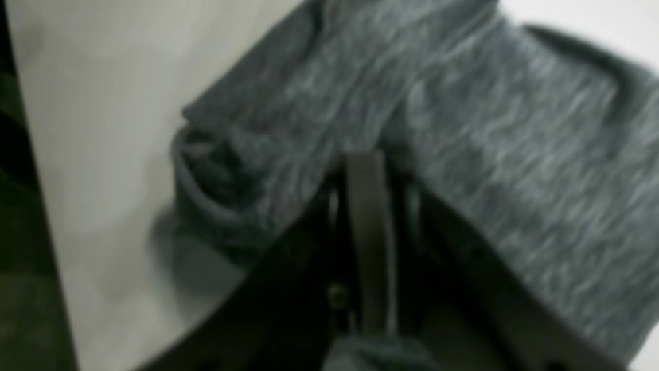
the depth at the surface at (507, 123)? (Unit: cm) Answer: 17.6
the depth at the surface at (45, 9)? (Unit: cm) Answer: 25.3
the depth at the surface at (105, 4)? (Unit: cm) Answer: 25.0
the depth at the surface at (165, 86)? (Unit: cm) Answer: 22.9
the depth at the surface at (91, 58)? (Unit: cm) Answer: 23.9
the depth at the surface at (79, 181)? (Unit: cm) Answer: 21.7
